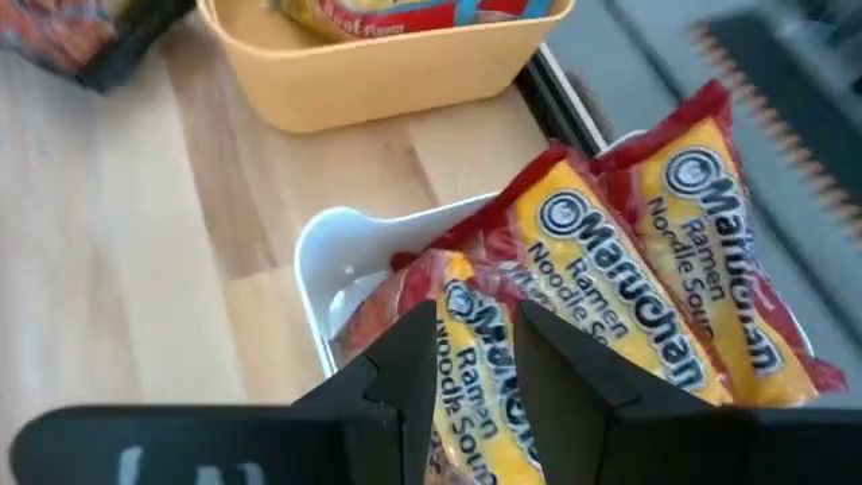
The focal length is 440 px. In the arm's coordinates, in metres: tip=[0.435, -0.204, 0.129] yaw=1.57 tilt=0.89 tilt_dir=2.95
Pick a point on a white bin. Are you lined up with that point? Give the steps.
White bin: pixel (330, 263)
Spot straight below the gripper: (395, 405)
Offset right in the picture ≈ -0.040 m
Offset up in the picture ≈ 0.052 m
Picture right, in the arm's axes = (cos(yaw), sin(yaw)) = (cos(1.57), sin(1.57)) = (0.001, 1.000)
Picture up, in the arm's axes = (-sin(yaw), cos(yaw)) = (-1.000, 0.001)
Move = offset right × picture right + offset up × picture up = -0.040 × (0.001, 1.000) + 0.052 × (-1.000, 0.001) = (-0.052, -0.040) m
Goal = tip + move = (0.435, -0.204) + (-0.052, -0.040) = (0.383, -0.244) m
Distance to move = √((-0.052)² + (-0.040)²) = 0.066 m
Lined up (within 0.02 m)? 0.066 ≥ 0.02, so no
